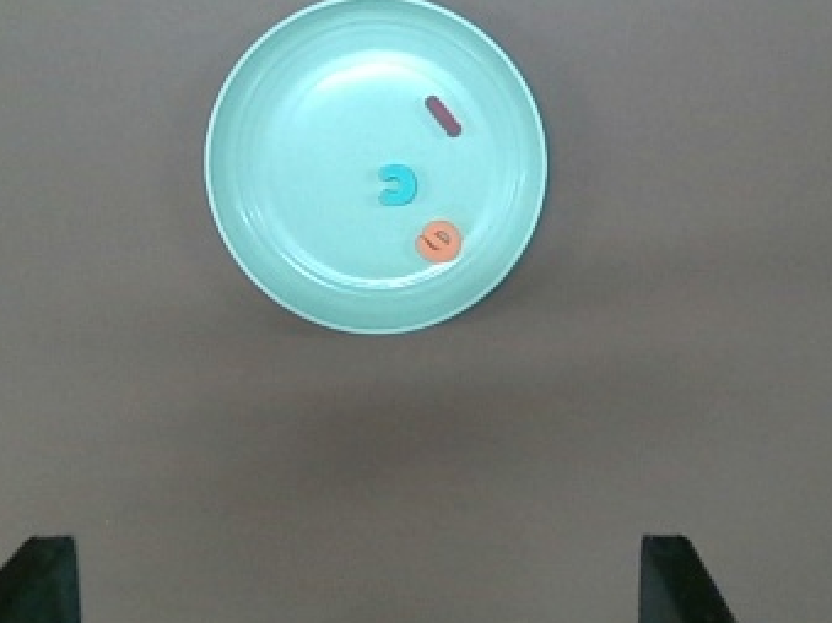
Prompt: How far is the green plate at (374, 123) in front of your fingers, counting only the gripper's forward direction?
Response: About 408 mm.

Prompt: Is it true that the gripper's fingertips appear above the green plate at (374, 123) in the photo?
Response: No.

